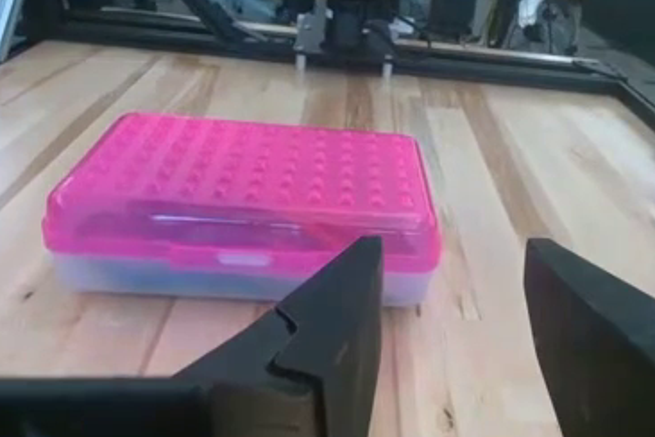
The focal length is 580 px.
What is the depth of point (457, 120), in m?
0.624
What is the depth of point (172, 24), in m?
0.759
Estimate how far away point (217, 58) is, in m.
0.716
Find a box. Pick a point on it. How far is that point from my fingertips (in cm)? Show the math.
Where the fingertips would meet: pixel (455, 258), depth ≈ 10.9 cm
Box: pixel (206, 208), depth ≈ 30.1 cm
Ahead = object depth − fingertip depth = 30.1 − 10.9 = 19.2 cm
Right of the fingertips ≈ -11.1 cm
Down from the fingertips ≈ 0.7 cm
Straight-line distance = √(ahead² + right² + down²) = √(19.2² + (-11.1)² + 0.7²) = 22.2 cm
